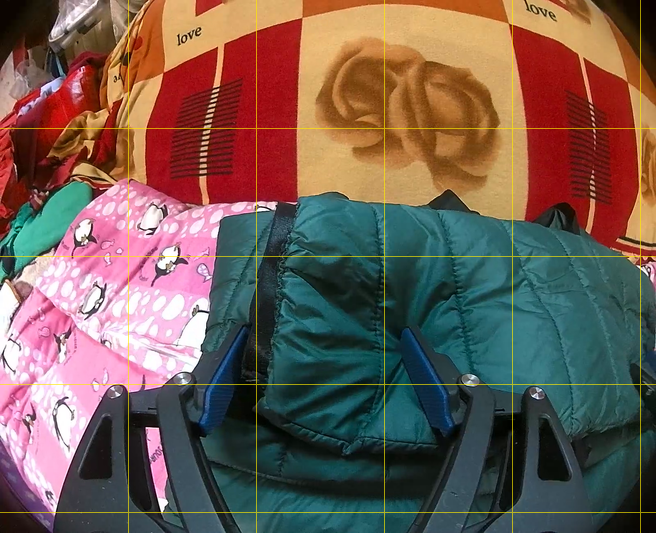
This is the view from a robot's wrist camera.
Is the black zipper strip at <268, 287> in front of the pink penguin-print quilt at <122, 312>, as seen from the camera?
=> yes
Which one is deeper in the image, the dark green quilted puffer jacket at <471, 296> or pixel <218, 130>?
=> That would be pixel <218, 130>.
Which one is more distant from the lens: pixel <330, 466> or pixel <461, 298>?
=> That would be pixel <461, 298>.
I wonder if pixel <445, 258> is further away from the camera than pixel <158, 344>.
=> no
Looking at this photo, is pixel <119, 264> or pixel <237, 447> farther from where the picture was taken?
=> Pixel <119, 264>.
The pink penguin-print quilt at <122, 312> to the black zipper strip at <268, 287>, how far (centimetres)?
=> Best guess: 19.0 cm.
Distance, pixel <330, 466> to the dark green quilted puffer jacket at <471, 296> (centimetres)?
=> Around 9.7 cm.
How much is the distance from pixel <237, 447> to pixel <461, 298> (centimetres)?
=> I get 12.1 cm.
